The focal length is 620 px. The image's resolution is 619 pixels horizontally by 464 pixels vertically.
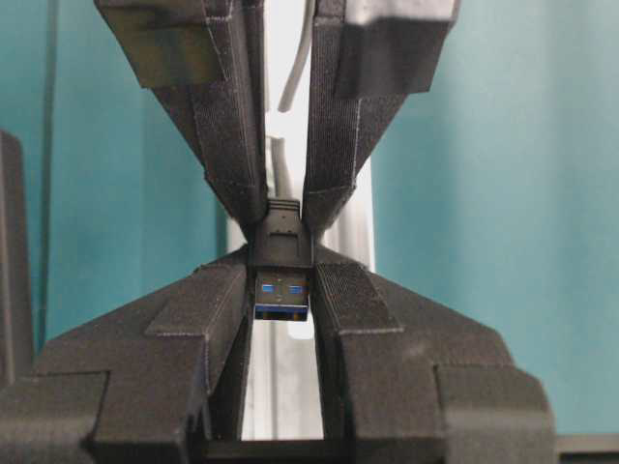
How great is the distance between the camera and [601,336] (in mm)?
263

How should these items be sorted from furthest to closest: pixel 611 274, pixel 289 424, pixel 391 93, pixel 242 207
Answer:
pixel 611 274 → pixel 289 424 → pixel 242 207 → pixel 391 93

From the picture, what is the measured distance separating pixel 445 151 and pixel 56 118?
0.599 ft

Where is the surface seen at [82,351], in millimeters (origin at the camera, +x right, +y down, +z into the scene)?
(-30, 17, 85)

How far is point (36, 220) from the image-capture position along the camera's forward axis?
0.284 meters

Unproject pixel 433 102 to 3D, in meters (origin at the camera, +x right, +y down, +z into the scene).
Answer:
(0.063, -0.058, 0.283)

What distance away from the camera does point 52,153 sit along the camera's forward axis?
0.289 m

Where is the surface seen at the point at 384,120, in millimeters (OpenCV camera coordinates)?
(16, -20, 111)

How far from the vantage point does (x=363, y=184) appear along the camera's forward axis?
262 mm

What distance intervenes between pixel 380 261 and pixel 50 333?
0.151 meters

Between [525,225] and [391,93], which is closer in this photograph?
[391,93]

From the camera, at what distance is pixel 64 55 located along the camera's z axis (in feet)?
0.973

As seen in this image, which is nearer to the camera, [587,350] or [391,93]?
[391,93]

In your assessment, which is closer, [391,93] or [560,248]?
[391,93]

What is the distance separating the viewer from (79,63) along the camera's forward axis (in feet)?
0.969

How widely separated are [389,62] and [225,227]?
0.612 feet

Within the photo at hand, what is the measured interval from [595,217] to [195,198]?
17.9cm

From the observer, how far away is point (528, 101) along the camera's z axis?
0.281 metres

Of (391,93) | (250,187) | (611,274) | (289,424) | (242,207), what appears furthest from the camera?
(611,274)

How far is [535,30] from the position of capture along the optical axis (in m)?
0.286

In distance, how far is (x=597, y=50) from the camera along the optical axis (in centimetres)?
28.4

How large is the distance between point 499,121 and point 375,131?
0.615 feet
